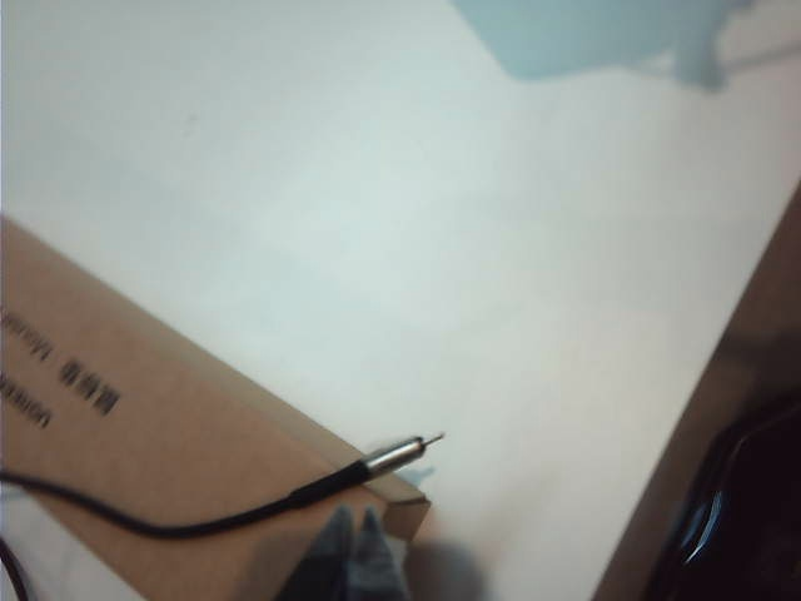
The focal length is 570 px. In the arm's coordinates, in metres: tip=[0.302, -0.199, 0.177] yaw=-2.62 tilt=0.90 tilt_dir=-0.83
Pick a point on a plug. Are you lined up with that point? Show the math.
Plug: pixel (403, 448)
Going straight down, the gripper lands at: (479, 526)
Offset right in the picture: about -0.013 m
Offset up in the picture: about 0.022 m
Picture right, in the arm's axes = (cos(yaw), sin(yaw)) = (cos(-2.62), sin(-2.62)) = (-0.867, -0.498)
Picture up, in the arm's axes = (-sin(yaw), cos(yaw)) = (0.498, -0.867)
Move = offset right * picture right + offset up * picture up = -0.013 * (-0.867, -0.498) + 0.022 * (0.498, -0.867) = (0.022, -0.013) m
Target = tip + move = (0.302, -0.199) + (0.022, -0.013) = (0.324, -0.212) m
Length of the move = sqrt(0.022^2 + (-0.013)^2) = 0.026 m
Lined up (within 0.02 m)? 0.026 >= 0.02, so no
